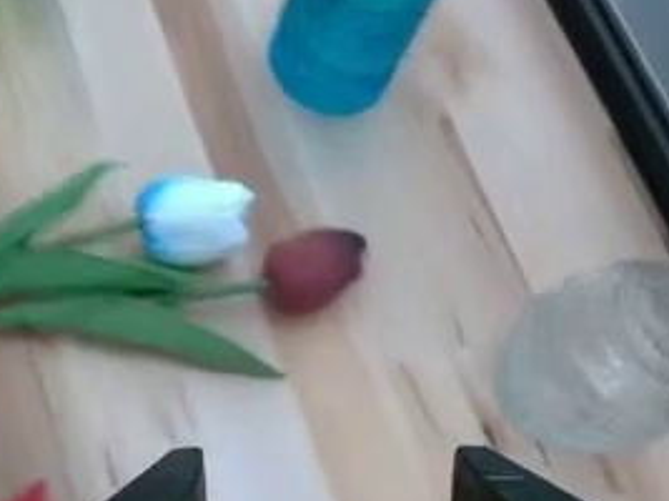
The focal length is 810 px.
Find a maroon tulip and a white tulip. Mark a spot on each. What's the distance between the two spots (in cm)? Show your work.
Maroon tulip: at (311, 269), depth: about 33.5 cm
White tulip: at (189, 206), depth: about 32.1 cm
Offset in the image plane: about 5.5 cm
Depth offset = 33.5 - 32.1 = 1.4 cm
Total distance = sqrt(offset in the image plane^2 + depth offset^2) = sqrt(5.5^2 + 1.4^2) = 5.7 cm
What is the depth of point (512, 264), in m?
0.391
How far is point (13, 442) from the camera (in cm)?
30.9
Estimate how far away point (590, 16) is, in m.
0.438
